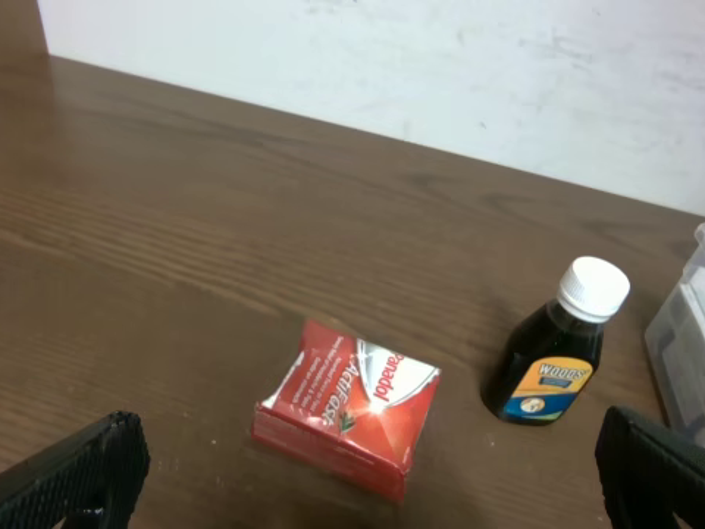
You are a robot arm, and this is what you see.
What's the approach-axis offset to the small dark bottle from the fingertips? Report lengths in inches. 5.6 inches
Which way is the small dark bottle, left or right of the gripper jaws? right
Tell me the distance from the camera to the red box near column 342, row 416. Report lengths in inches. 9.6 inches
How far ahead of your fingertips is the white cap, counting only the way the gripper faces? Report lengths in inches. 5.3 inches
